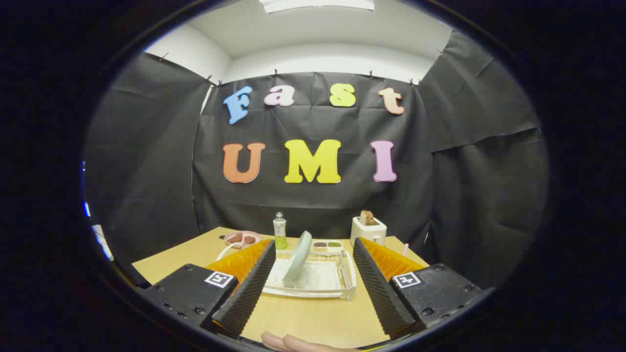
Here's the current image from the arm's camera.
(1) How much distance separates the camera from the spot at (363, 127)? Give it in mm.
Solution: The photo places the spot at (363, 127) at a depth of 967 mm.
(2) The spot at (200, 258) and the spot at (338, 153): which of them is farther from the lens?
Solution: Between the spot at (200, 258) and the spot at (338, 153), the more distant from the lens is the spot at (338, 153).
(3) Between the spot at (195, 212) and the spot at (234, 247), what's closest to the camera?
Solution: The nearer to the camera, of the spot at (195, 212) and the spot at (234, 247), is the spot at (234, 247).
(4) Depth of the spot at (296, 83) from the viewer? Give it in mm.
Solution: The z-distance from the camera to the spot at (296, 83) is 979 mm.
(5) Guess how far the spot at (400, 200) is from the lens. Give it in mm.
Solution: Measured from the camera, the spot at (400, 200) is 930 mm away.
